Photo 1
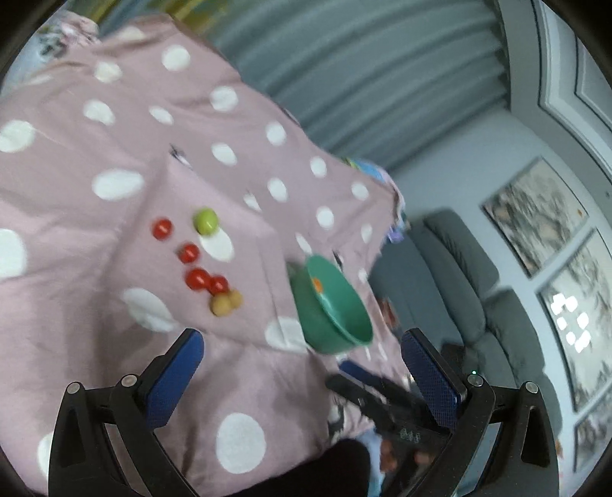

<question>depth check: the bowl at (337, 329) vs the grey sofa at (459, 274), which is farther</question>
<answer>Farther: the grey sofa</answer>
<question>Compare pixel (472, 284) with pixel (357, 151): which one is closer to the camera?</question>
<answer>Pixel (472, 284) is closest.</answer>
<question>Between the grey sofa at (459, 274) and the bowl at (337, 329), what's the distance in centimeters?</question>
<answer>Roughly 102.4 cm in a straight line.</answer>
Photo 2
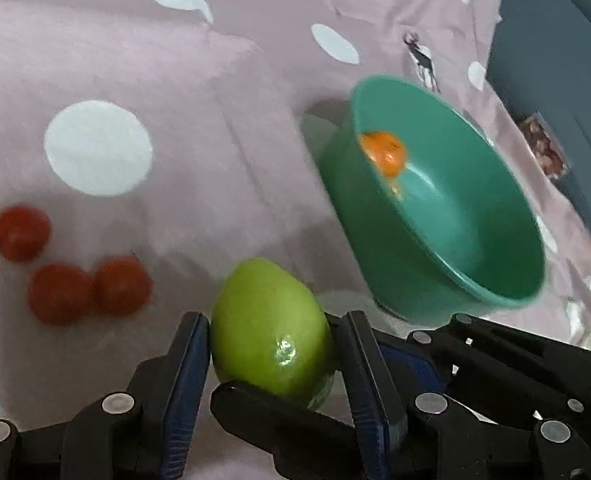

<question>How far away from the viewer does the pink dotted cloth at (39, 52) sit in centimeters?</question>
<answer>21.8 cm or so.</answer>
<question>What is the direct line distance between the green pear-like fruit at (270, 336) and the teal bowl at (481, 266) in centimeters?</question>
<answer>Roughly 30.5 cm in a straight line.</answer>
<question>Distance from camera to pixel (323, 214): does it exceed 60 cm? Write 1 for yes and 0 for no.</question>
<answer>0</answer>
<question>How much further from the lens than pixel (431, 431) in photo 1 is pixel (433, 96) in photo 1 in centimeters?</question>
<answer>Roughly 88.2 cm farther from the camera.</answer>
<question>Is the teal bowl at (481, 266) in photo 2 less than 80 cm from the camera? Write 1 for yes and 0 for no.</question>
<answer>1</answer>
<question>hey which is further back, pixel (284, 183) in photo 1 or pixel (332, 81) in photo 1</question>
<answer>Pixel (332, 81) in photo 1 sits farther back.</answer>
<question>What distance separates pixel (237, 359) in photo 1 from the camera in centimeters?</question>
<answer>It's about 23.1 cm away.</answer>
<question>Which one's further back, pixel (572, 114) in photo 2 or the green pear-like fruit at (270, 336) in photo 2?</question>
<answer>My answer is pixel (572, 114) in photo 2.</answer>
